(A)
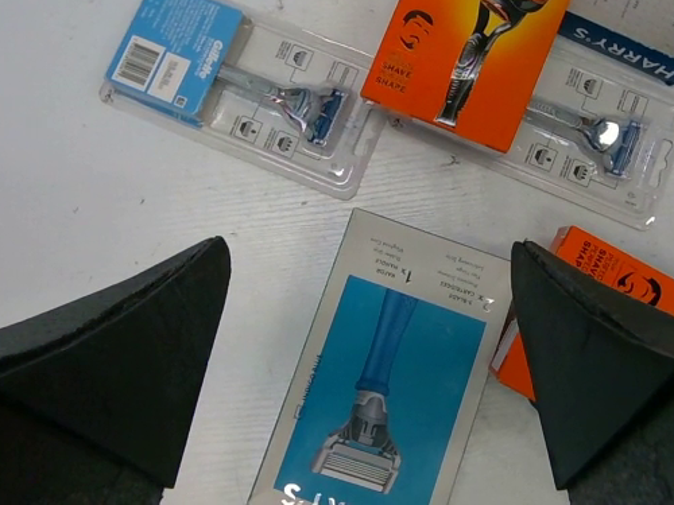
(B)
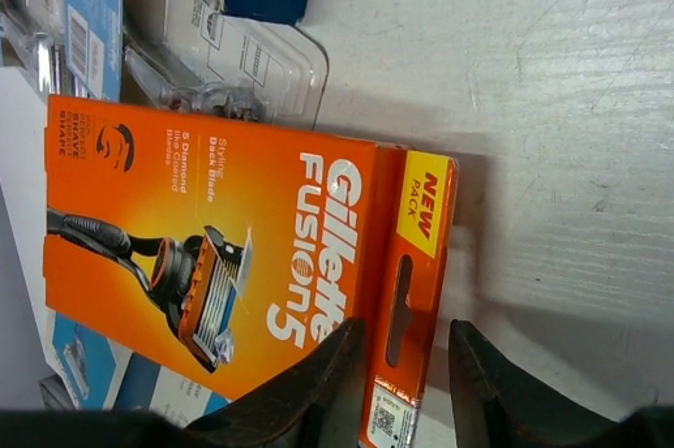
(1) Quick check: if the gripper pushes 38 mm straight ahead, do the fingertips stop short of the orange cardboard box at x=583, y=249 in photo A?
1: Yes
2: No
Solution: 1
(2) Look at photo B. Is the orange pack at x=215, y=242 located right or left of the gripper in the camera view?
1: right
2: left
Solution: 2
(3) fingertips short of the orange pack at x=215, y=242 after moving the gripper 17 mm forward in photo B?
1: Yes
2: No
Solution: 1
